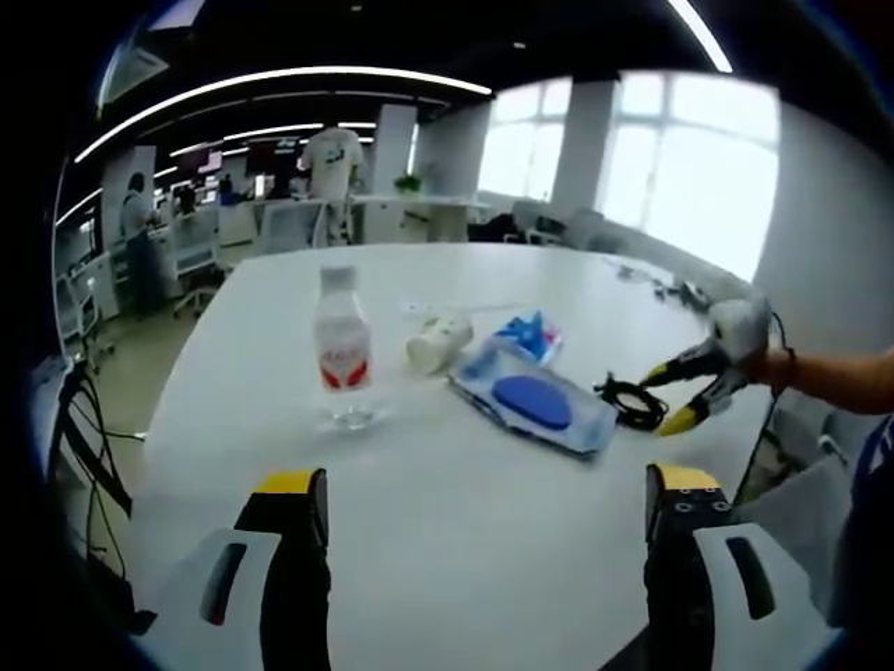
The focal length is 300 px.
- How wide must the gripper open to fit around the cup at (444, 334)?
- 0.059 m
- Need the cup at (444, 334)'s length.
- 0.102 m
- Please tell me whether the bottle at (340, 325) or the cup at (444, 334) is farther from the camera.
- the cup
